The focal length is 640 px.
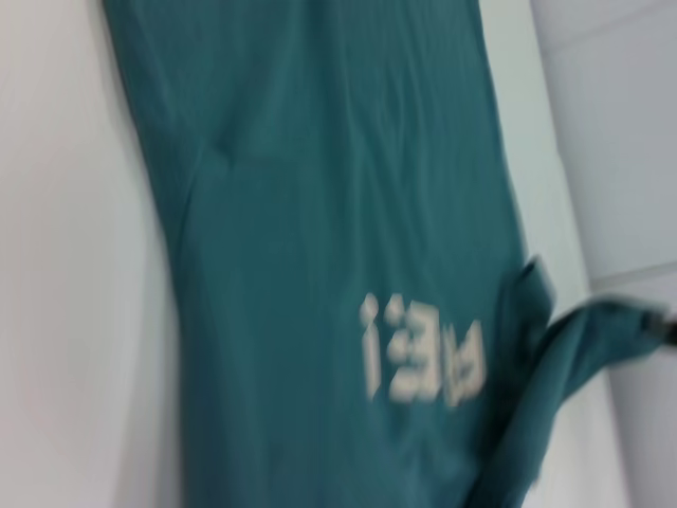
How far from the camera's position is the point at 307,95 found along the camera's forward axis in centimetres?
35.9

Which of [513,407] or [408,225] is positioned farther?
[513,407]

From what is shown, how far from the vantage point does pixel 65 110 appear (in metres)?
0.22

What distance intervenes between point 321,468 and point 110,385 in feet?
0.37

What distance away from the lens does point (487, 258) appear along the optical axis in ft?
1.85

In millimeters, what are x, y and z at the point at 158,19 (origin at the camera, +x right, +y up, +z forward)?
(-71, 99, 268)

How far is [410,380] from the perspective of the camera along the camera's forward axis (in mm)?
380

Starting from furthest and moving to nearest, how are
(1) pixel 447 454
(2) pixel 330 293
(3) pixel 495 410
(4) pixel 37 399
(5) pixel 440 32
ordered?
(5) pixel 440 32
(3) pixel 495 410
(1) pixel 447 454
(2) pixel 330 293
(4) pixel 37 399

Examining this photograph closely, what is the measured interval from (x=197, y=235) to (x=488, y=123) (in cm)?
47.9

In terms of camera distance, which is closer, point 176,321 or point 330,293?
point 176,321

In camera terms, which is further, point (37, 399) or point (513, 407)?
point (513, 407)

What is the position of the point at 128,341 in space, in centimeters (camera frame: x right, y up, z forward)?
(-7.0, -2.8, 22.3)

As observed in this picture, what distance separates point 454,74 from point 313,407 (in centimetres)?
41.8

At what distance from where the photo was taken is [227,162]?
10.70 inches

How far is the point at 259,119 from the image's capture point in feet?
1.00

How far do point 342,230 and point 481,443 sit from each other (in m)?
0.21

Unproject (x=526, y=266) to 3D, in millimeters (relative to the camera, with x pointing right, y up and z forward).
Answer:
(185, -7, 616)

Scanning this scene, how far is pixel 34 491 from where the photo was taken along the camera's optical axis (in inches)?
7.24

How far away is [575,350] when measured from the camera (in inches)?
21.65

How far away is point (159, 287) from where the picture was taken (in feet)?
0.79

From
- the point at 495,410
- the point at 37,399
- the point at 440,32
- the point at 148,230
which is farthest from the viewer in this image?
the point at 440,32

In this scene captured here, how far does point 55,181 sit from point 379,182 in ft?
0.73

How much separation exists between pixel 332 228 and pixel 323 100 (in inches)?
3.37
